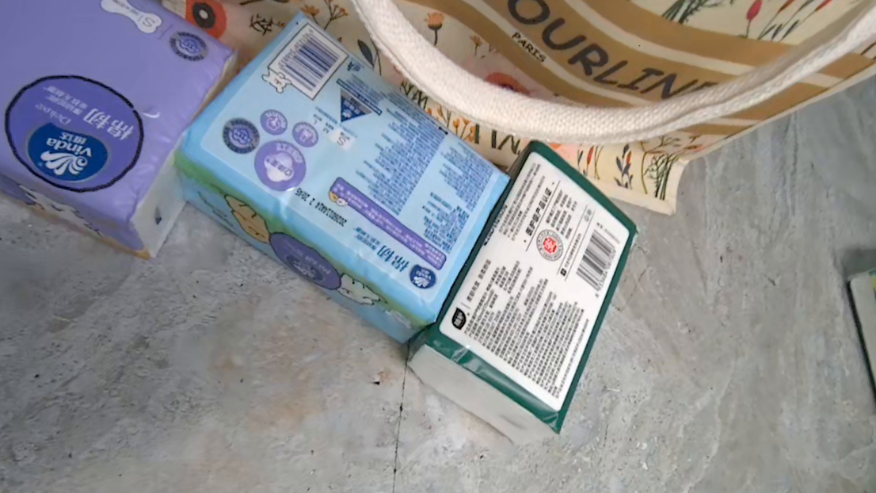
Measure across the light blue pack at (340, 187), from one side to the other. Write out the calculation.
Actual size ≈ 10.4 cm
Opposite edges: (282, 262), (408, 101)
Size in pixels = √((408 − 282)² + (262 − 101)²) = 204 px
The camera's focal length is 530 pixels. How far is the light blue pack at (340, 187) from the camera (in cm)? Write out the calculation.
Depth = focal length × actual size ÷ size in pixels = 530 × 10.4 ÷ 204 = 27.0 cm
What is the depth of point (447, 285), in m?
0.274
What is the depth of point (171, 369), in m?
0.264
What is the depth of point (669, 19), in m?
0.237
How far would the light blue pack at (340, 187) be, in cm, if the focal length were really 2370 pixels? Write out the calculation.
Depth = focal length × actual size ÷ size in pixels = 2370 × 10.4 ÷ 204 = 120.8 cm
